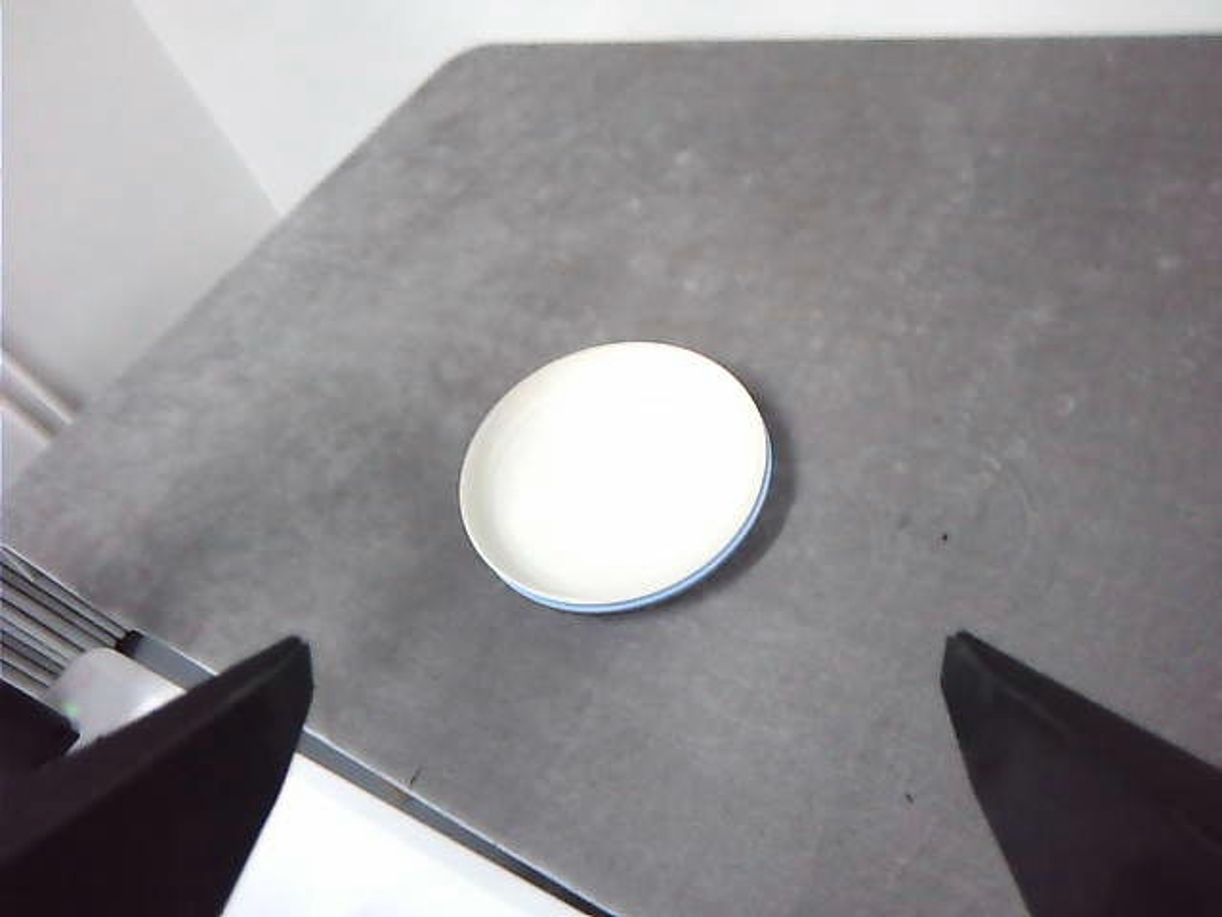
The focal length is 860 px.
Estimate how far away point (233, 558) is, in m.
0.64
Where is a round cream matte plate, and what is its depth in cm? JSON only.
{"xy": [617, 472], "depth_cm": 57.4}
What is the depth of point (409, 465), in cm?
65.1
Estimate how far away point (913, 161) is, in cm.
70.3
